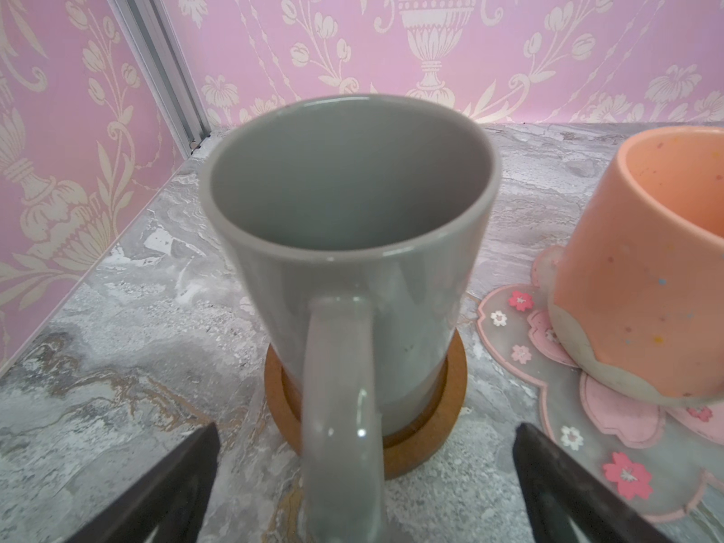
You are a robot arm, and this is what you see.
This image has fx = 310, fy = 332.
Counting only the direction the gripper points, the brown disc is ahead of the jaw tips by 2.6 cm.
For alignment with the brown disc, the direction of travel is right.
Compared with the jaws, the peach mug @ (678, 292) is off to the right.
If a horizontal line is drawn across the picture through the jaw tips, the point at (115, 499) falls below it.
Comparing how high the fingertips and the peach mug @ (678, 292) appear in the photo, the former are lower.
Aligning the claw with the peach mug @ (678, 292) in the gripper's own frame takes 11.0 cm right and 3.2 cm up.
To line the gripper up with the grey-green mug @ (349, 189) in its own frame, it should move 0.7 cm left and 5.7 cm up.
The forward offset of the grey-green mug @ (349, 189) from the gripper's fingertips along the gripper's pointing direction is 6.7 cm.
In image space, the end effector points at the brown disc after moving down.
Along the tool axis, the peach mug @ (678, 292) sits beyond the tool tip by 2.9 cm.
